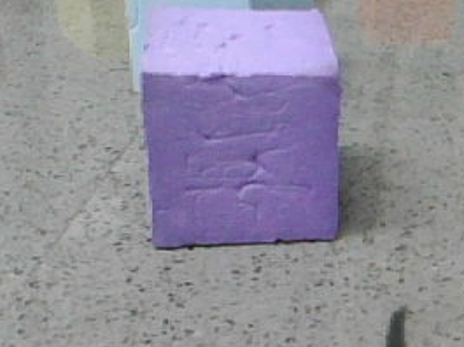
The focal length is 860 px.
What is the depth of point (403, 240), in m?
0.28
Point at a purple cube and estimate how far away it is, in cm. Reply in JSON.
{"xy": [240, 84], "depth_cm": 25.0}
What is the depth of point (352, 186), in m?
0.31
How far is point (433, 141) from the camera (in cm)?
34.9
